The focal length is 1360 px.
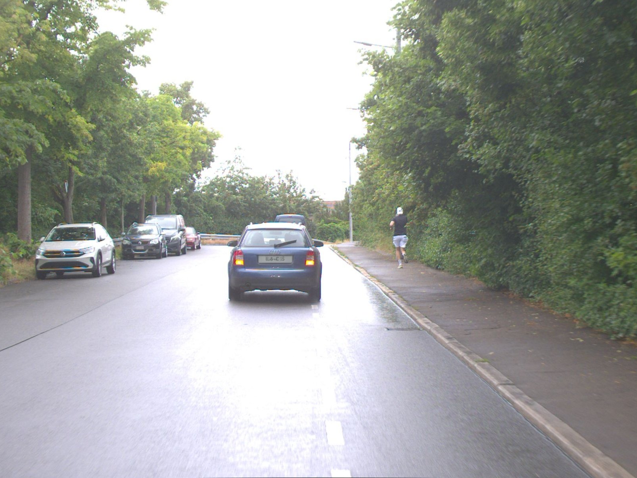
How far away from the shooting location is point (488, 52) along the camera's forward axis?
57.2ft

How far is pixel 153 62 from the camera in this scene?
4085cm

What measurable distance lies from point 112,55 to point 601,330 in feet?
87.2

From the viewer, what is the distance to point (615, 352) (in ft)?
48.2

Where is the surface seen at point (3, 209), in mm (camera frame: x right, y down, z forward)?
(-12413, -1166, 53632)

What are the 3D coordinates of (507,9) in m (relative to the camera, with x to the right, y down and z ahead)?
(2.34, -2.83, 16.98)

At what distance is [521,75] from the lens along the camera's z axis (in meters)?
18.7

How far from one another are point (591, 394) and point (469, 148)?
12.5 m

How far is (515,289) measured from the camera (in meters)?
26.3

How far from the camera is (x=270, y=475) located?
27.2ft

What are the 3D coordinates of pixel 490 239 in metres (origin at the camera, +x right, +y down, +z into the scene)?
(3.40, 0.02, 27.01)

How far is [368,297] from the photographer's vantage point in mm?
26390

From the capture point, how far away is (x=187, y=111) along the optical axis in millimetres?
73548

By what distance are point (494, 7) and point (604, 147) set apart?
274cm

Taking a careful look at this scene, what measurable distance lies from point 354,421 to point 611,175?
6873mm

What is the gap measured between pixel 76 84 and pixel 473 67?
2400 cm

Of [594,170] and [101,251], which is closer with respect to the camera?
[594,170]

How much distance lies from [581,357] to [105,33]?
3220 cm

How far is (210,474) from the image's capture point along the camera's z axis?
8.33 metres

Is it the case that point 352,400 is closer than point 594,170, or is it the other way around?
point 352,400

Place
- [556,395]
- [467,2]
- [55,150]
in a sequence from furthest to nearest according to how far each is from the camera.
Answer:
[55,150] > [467,2] > [556,395]

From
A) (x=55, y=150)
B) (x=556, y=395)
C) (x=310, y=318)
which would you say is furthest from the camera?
(x=55, y=150)

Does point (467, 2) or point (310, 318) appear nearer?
point (467, 2)
